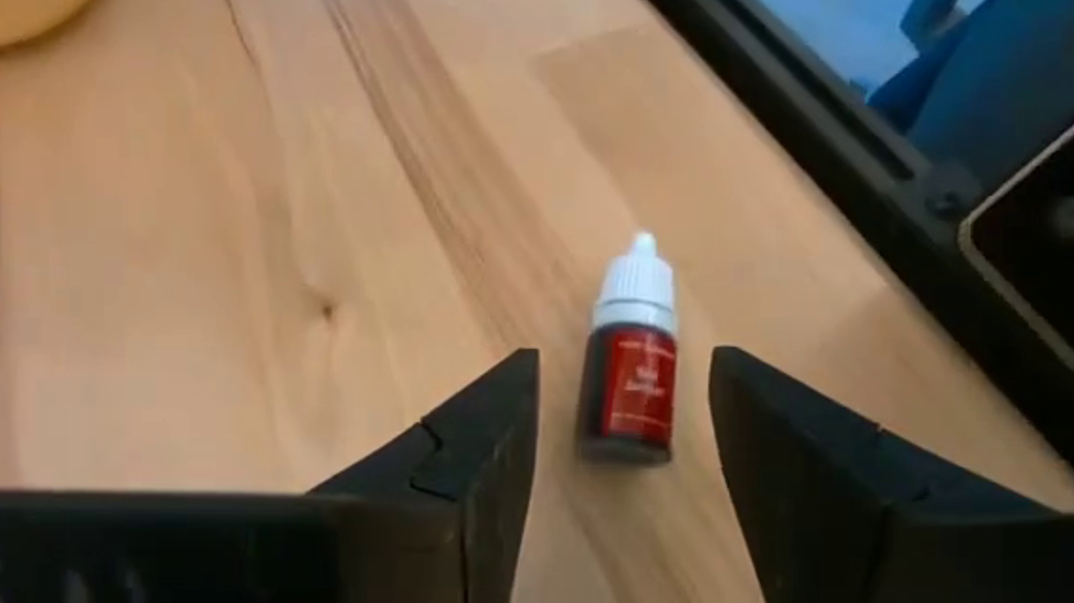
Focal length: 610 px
### The small red-orange bottle: how wide, in mm? Use a full sentence.
To grasp the small red-orange bottle, the gripper must open about 18 millimeters.

